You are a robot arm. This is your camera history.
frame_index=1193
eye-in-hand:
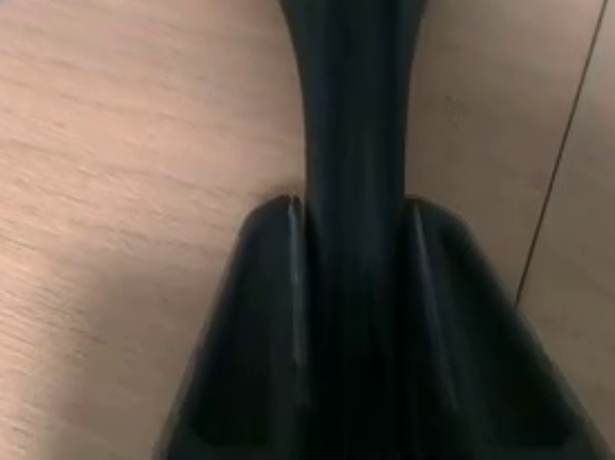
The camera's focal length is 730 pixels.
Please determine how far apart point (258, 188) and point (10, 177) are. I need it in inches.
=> 2.0 inches
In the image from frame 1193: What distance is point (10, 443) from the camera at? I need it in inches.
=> 5.1 inches
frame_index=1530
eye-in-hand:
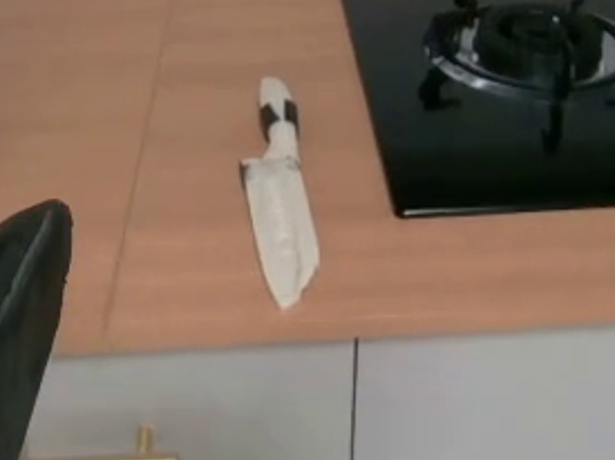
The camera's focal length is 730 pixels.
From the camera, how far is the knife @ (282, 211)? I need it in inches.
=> 20.2 inches
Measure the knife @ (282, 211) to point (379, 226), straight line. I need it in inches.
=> 2.7 inches
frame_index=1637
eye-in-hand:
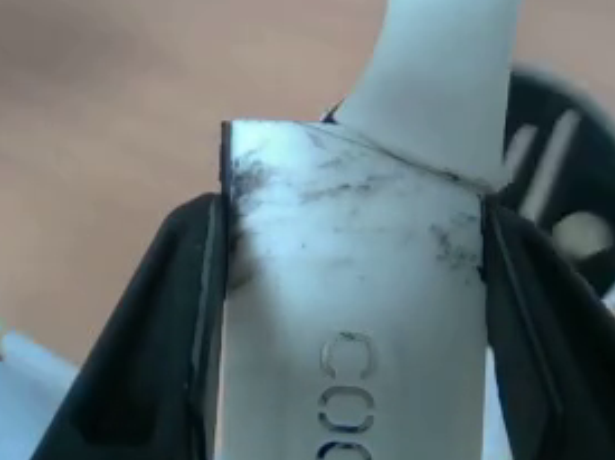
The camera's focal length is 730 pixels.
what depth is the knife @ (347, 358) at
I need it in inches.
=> 4.8 inches
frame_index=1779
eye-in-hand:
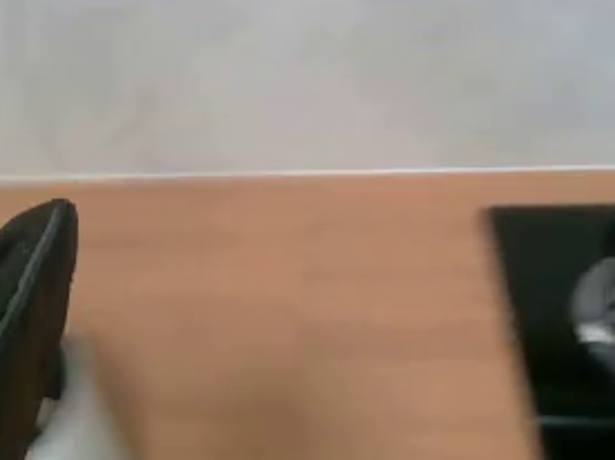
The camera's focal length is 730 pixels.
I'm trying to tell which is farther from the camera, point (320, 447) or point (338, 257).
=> point (338, 257)
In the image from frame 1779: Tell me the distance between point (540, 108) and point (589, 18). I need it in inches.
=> 4.3 inches
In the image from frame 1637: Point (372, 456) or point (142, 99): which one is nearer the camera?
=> point (372, 456)
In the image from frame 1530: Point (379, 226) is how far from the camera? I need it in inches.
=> 20.3 inches
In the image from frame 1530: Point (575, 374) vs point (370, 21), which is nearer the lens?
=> point (575, 374)
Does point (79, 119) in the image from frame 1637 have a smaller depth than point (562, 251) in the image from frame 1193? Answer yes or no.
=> no
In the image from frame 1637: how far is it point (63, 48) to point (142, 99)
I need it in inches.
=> 4.5 inches
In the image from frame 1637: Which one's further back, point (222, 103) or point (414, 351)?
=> point (222, 103)
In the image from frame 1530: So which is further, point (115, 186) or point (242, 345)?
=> point (115, 186)
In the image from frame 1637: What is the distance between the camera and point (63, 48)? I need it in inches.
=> 27.3 inches
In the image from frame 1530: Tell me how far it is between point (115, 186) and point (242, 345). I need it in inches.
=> 7.3 inches
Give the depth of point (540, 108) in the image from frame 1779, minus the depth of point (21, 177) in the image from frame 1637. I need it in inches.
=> 9.1 inches
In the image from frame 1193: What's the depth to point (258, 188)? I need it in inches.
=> 5.8 inches
